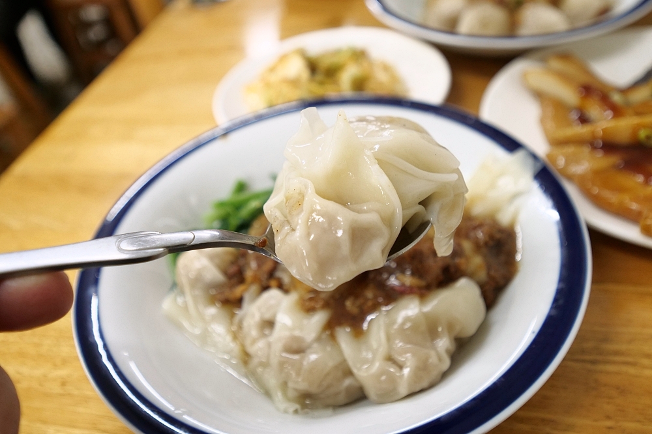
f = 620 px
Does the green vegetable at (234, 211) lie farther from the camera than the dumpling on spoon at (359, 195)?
yes
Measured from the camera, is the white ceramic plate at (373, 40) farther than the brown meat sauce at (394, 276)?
yes
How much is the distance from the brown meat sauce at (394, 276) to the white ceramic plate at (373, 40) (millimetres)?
238 millimetres
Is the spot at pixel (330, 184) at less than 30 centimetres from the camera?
yes
